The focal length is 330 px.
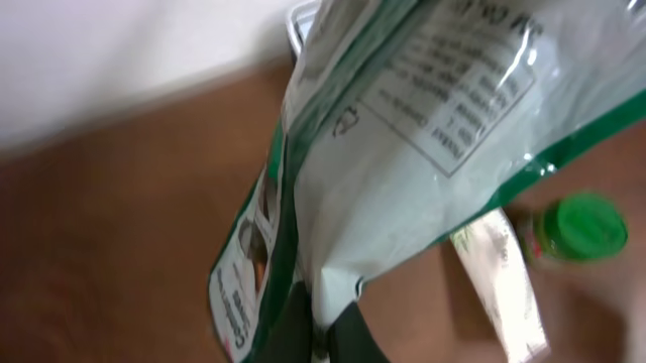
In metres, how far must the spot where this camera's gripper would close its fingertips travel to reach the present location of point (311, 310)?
0.023

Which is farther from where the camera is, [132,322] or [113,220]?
[113,220]

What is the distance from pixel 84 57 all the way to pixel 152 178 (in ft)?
0.539

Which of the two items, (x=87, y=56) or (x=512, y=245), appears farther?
(x=87, y=56)

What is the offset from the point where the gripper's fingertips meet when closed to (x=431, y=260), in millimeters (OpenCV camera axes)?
(129, 60, 296)

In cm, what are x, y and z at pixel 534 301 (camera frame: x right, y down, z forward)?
(22.3, 12.8, 34.5)

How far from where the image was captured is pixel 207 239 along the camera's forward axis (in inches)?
15.93

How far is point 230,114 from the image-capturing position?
1.542 feet

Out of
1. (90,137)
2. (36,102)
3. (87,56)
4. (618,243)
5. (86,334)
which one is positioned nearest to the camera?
(618,243)

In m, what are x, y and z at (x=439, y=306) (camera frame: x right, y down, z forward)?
(0.131, 0.142, 0.373)

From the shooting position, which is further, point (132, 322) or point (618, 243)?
point (132, 322)

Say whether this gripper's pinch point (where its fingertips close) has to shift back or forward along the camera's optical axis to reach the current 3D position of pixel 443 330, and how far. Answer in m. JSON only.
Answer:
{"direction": "forward", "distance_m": 0.268}

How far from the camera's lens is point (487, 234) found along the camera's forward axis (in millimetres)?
357

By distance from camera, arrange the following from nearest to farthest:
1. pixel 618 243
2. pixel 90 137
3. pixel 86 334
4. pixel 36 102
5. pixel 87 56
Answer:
1. pixel 618 243
2. pixel 86 334
3. pixel 87 56
4. pixel 36 102
5. pixel 90 137

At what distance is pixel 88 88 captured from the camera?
428 mm

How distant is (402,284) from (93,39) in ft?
1.505

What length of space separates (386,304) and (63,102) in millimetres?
489

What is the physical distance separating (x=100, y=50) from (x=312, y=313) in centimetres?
45.7

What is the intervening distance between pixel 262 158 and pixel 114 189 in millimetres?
200

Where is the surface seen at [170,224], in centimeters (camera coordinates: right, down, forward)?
(-19.5, 5.3, 41.2)

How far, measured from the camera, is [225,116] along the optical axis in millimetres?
469

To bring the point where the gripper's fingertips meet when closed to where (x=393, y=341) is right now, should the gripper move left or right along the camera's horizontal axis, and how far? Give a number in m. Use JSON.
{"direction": "right", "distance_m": 0.077}

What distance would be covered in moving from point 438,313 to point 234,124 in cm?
35.7

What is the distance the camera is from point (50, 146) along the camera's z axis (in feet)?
1.494

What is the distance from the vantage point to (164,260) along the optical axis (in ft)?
1.299

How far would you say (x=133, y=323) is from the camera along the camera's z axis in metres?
0.370

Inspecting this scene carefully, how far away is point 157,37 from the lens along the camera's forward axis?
40.6cm
